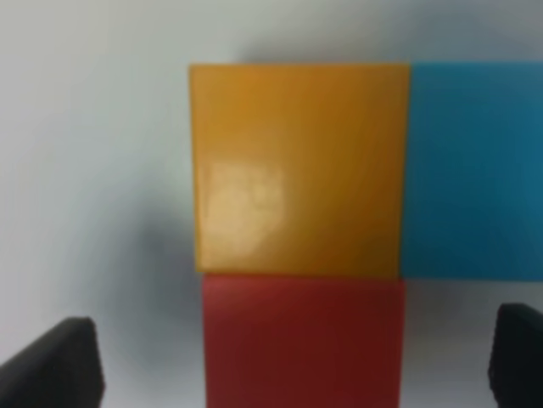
<question>depth check: point x=445, y=335 beyond the matte orange cube located at x=297, y=170? Return a boolean.</question>
<answer>true</answer>
<question>depth check: point x=3, y=299 beyond point x=527, y=59? Return a boolean.</question>
<answer>true</answer>
<question>depth check: point x=506, y=152 beyond point x=136, y=68? Return a boolean.</question>
<answer>false</answer>
<question>What depth would a depth sensor at the camera report for point x=176, y=23? [cm] No need to be exact. Just the number.</question>
<answer>15</answer>
<question>What's the depth to point x=190, y=262? [cm] No need to be exact. Just the number.</question>
<answer>16</answer>
